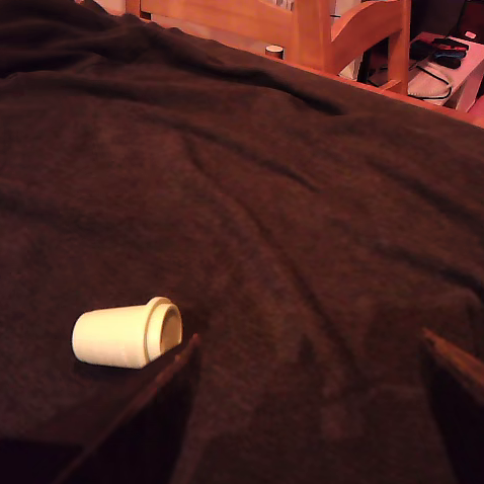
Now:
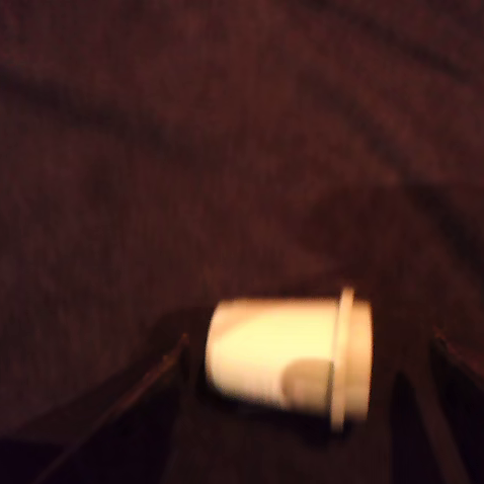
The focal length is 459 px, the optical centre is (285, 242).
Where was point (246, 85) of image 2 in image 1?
[144, 191]
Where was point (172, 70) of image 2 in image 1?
[95, 184]
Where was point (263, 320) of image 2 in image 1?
[108, 314]
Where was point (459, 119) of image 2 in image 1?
[287, 206]
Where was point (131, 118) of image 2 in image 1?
[60, 214]
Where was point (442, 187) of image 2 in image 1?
[264, 247]
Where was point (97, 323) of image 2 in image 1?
[15, 330]
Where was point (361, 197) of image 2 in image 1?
[207, 255]
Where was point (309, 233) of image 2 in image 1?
[166, 276]
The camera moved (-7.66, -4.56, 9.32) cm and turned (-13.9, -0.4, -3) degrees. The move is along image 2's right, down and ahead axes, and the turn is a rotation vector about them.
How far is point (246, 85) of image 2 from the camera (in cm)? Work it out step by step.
Match in image 1: (144, 191)
Lens distortion: small
Without the rotation = (144, 191) rotated by (13.9, 0.4, 3) degrees = (145, 65)
Shift in x = 145 − 246 = -101 px
Pixels from centre = 145 − 285 = -140 px
Depth = (focal length × move right − pixels from centre × move ahead) / shift = (459 × (-7.66) − (-140) × 9.32) / (-101) = (-3515.94 − (-1304.8)) / (-101) = -2211.14 / (-101) = 21.9 cm
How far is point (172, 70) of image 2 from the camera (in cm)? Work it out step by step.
Match in image 1: (95, 184)
Lens distortion: small
Without the rotation = (95, 184) rotated by (13.9, 0.4, 3) degrees = (93, 54)
Shift in x = 93 − 172 = -79 px
Pixels from centre = 93 − 285 = -192 px
Depth = (focal length × move right − pixels from centre × move ahead) / shift = (459 × (-7.66) − (-192) × 9.32) / (-79) = (-3515.94 − (-1789.44)) / (-79) = -1726.5 / (-79) = 21.9 cm
